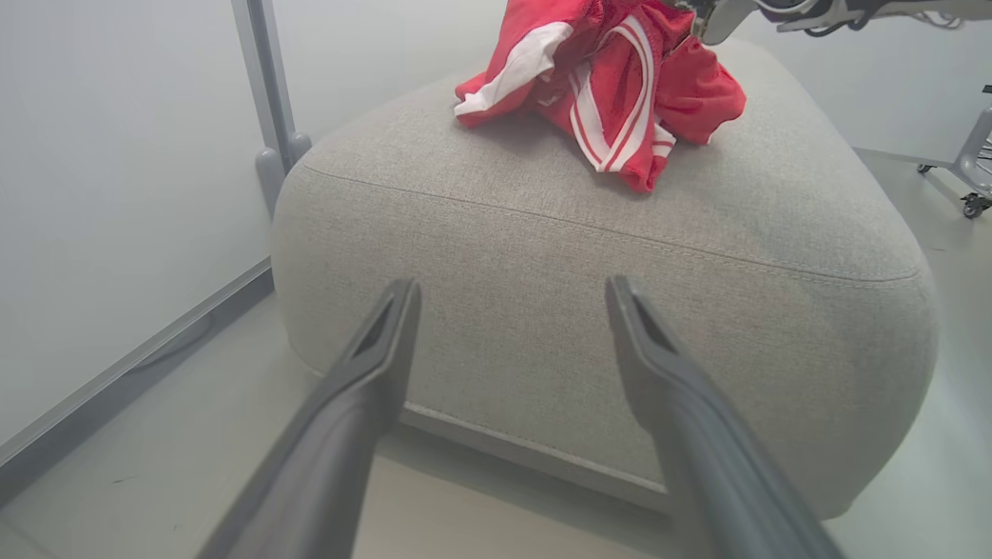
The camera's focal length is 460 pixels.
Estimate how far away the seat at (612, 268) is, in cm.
36.6
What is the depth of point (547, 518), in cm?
49.1
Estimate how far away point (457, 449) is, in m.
0.555
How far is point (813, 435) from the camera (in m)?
0.323
